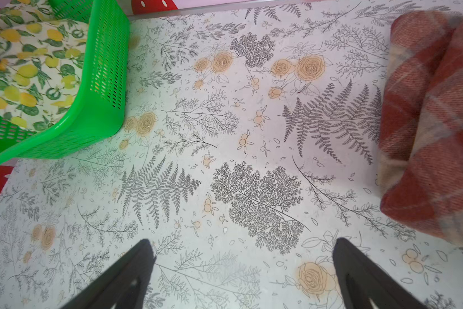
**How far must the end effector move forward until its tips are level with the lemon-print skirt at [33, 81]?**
26.8 cm forward.

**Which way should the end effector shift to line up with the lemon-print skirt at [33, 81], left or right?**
Pretty sure it's left.

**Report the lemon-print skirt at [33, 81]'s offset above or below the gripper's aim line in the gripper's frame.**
Shift 3.2 cm up.

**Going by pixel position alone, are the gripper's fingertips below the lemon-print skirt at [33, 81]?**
Yes.

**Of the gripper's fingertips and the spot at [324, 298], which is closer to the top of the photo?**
The gripper's fingertips are closer to the top edge than the spot at [324, 298].

